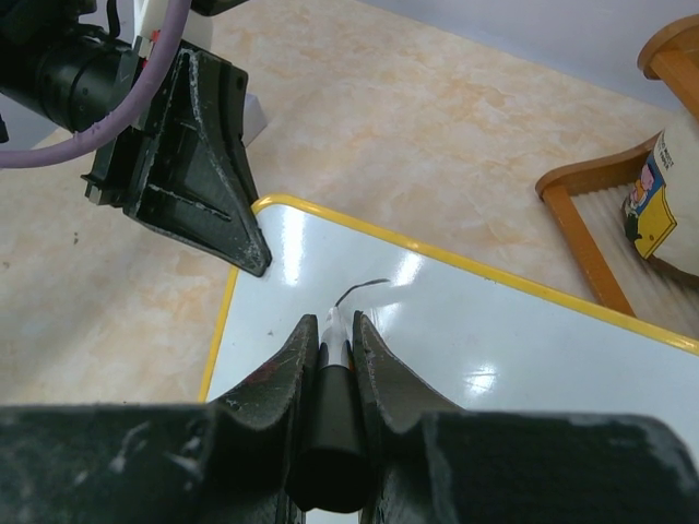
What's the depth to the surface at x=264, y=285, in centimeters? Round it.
25

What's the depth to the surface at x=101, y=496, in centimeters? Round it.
3

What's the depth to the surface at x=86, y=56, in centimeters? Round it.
23

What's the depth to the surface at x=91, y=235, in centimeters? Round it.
48

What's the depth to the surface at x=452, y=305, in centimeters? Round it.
22

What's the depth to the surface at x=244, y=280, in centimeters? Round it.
26

